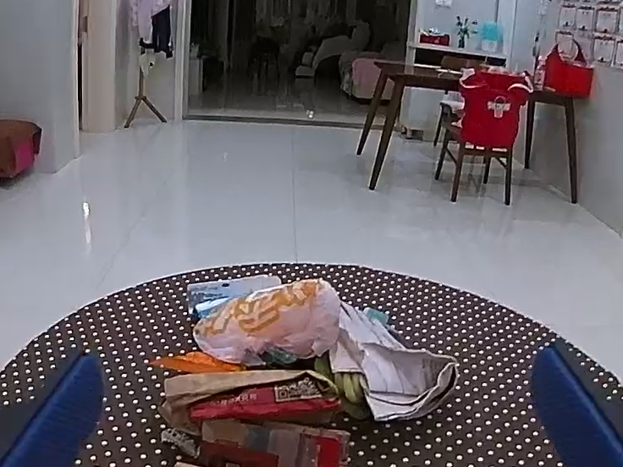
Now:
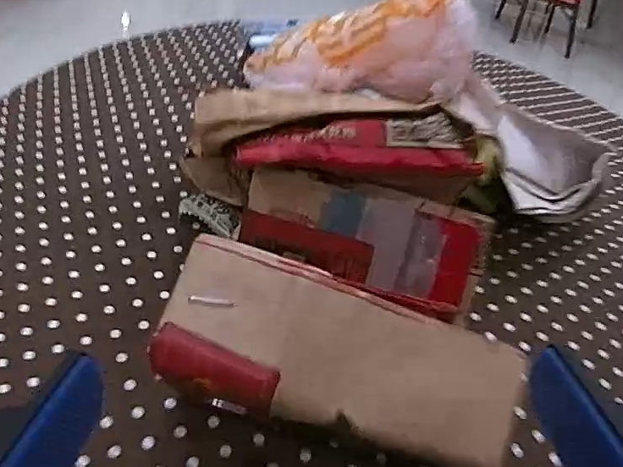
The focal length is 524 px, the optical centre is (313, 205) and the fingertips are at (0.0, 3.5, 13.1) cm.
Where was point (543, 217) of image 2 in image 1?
[398, 418]
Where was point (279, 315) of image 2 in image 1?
out of view
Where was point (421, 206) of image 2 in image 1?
[304, 430]
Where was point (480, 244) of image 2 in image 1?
[343, 448]
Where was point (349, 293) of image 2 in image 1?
out of view
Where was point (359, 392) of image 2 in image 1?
out of view
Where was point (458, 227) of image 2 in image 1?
[326, 440]
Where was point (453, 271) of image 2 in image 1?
[327, 466]
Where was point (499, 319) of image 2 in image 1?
out of view
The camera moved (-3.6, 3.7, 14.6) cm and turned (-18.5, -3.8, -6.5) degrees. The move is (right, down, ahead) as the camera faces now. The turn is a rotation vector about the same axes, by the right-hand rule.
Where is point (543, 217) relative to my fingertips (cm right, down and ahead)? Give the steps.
Match in image 1: (398, 418)
Lens distortion: too large to triangulate
Depth ≈ 24.2 cm
Right of the camera ≈ 11.4 cm
Down from the camera ≈ 0.6 cm
Offset = (right, down, depth) - fingertips = (11.4, 0.6, 24.2) - (0.0, 3.5, 13.1) = (11.4, -2.9, 11.1) cm
If I closed now, would that point be between the fingertips? no
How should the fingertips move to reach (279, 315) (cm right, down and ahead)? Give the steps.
Match in image 1: out of view, so can't triangulate
Depth ≈ 13.9 cm
Right of the camera = (x - centre x) · depth / focal length = (279 - 313) · 13.9 / 524 = -0.9 cm
Down from the camera = (y - centre y) · depth / focal length = (315 - 205) · 13.9 / 524 = 2.9 cm
Offset = (right, down, depth) - fingertips = (-0.9, 2.9, 13.9) - (0.0, 3.5, 13.1) = (-0.9, -0.6, 0.8) cm
If I closed now, would that point be between the fingertips? maybe
